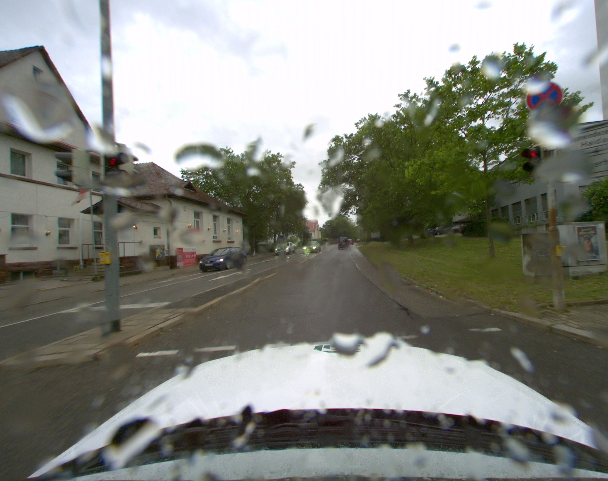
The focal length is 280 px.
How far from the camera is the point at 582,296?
5049 millimetres

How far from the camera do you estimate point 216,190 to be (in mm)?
37143

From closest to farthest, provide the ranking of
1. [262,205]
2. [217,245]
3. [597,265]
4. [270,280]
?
[597,265], [270,280], [217,245], [262,205]

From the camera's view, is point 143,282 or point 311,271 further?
point 143,282

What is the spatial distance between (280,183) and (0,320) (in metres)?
30.5

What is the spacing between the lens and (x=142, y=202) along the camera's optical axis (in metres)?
22.2

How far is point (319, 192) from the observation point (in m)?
29.5

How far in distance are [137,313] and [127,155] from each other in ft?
10.4

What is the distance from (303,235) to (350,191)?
38372mm

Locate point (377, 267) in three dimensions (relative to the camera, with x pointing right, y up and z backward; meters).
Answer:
(3.93, -1.39, -14.56)

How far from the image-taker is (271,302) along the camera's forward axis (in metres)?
6.91

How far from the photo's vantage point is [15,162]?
17554 mm

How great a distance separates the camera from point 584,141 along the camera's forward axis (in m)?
4.36

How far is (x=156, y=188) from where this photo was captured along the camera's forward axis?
23.4 m

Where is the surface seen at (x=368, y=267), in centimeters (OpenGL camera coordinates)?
(358, -144, -1512)

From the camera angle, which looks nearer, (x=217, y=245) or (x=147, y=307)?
(x=147, y=307)

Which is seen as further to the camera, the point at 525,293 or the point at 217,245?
the point at 217,245

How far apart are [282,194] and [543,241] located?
31086mm

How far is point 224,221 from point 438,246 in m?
20.6

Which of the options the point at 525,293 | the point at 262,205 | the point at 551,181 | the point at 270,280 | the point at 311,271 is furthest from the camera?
the point at 262,205

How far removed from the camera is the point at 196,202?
948 inches

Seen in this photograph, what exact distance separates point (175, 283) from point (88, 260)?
921cm

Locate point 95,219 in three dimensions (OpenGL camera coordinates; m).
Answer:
(-14.57, 1.50, -21.54)
